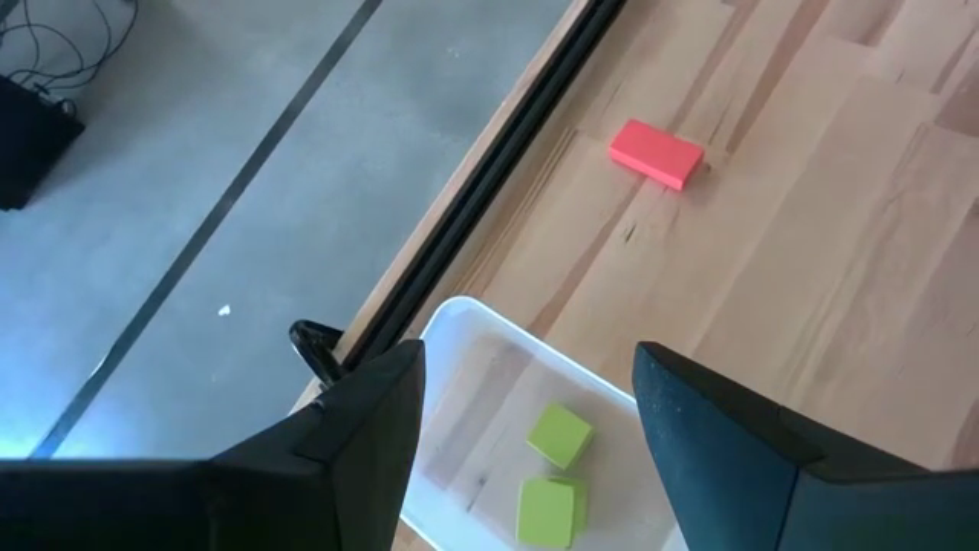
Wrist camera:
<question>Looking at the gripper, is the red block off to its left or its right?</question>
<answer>right</answer>
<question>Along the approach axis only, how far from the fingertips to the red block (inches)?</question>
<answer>10.6 in</answer>
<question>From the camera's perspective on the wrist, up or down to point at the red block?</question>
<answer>up</answer>
